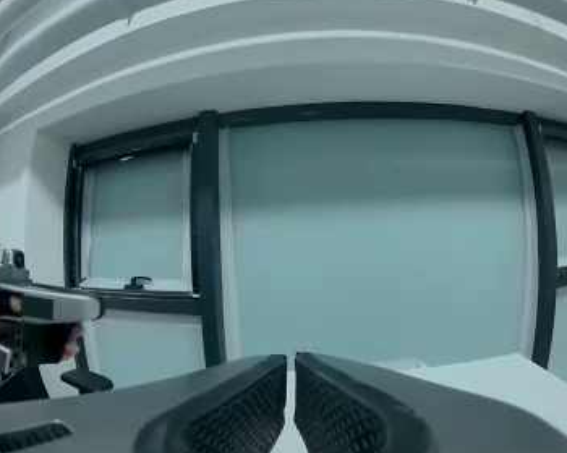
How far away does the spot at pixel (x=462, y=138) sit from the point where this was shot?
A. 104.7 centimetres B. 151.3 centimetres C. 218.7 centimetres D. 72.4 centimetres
A
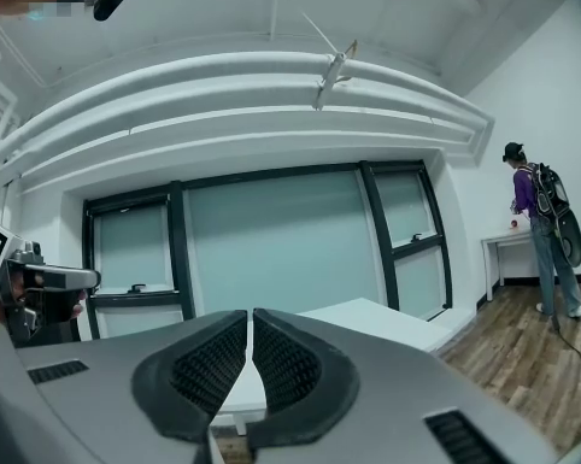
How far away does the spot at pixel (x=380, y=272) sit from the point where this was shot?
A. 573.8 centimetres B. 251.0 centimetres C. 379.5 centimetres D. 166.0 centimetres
D
